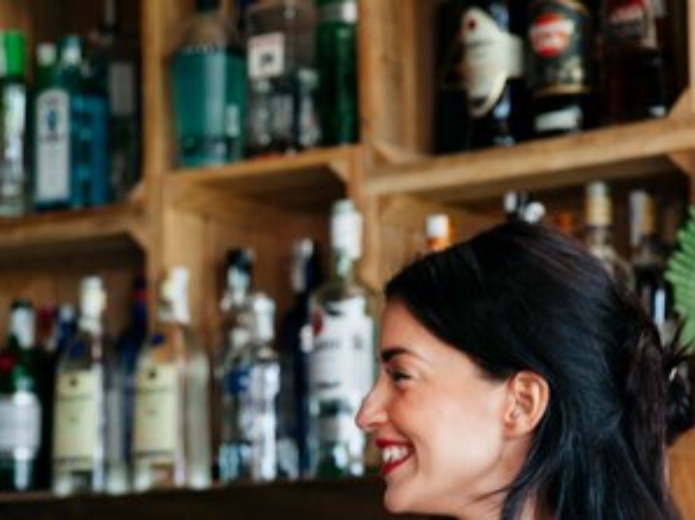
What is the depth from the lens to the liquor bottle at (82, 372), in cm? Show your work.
Edges: (86, 275), (84, 494)
Actual size parallel to the image plane ≈ 31.3 cm
Size in the image = √((86 − 84)² + (494 − 275)²) = 219 px
Focal length ≈ 2150 px
Depth = focal length × actual size / size in the image = 2150 × 31.3 / 219 = 307.3 cm
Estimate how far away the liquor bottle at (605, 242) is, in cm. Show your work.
Edges: (598, 180), (628, 289)
Actual size parallel to the image plane ≈ 14.1 cm
Size in the image = √((628 − 598)² + (289 − 180)²) = 113 px
Depth = focal length × actual size / size in the image = 2150 × 14.1 / 113 = 268.3 cm
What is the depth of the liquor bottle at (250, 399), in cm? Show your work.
Edges: (257, 292), (249, 482)
Actual size parallel to the image plane ≈ 26.0 cm
Size in the image = √((257 − 249)² + (482 − 292)²) = 190 px
Depth = focal length × actual size / size in the image = 2150 × 26.0 / 190 = 294.2 cm
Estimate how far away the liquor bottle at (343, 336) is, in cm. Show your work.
Edges: (339, 199), (338, 475)
Actual size parallel to the image plane ≈ 36.0 cm
Size in the image = √((339 − 338)² + (475 − 199)²) = 276 px
Depth = focal length × actual size / size in the image = 2150 × 36.0 / 276 = 280.4 cm
